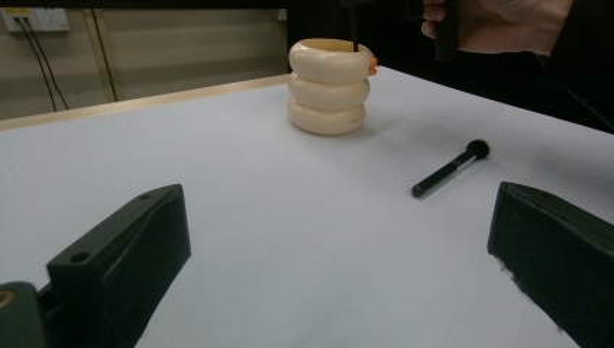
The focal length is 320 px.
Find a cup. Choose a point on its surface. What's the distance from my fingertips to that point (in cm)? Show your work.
Where the fingertips would meet: at (333, 195), depth ≈ 11.4 cm
Cup: at (329, 87), depth ≈ 35.6 cm
Ahead = object depth - fingertip depth = 35.6 - 11.4 = 24.2 cm
Right of the fingertips ≈ 1.6 cm
Down from the fingertips ≈ -10.6 cm
Total distance = sqrt(ahead^2 + right^2 + down^2) = sqrt(24.2^2 + 1.6^2 + (-10.6)^2) = 26.5 cm
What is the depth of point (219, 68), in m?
1.65
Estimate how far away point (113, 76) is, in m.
1.33
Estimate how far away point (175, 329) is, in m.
0.17
